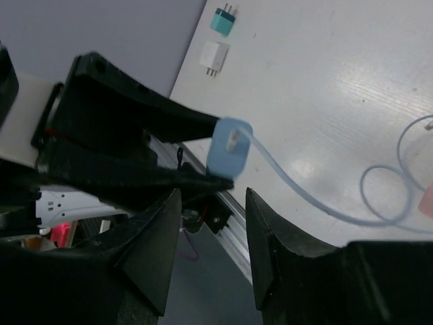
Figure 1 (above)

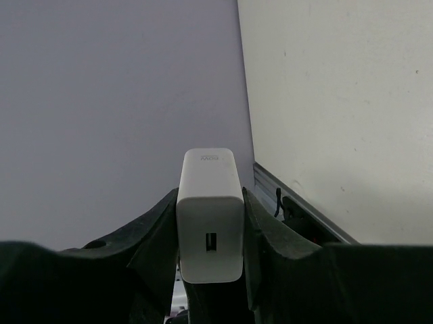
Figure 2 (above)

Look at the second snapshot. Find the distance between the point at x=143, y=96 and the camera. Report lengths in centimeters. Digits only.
69
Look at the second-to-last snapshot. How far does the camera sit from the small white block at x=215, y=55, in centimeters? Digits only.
61
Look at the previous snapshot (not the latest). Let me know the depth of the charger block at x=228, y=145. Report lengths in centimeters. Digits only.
19
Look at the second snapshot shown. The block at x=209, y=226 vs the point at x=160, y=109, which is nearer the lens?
block at x=209, y=226
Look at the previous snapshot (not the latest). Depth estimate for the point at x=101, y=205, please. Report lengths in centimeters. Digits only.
50
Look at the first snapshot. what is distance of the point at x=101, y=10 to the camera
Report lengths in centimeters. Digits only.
57
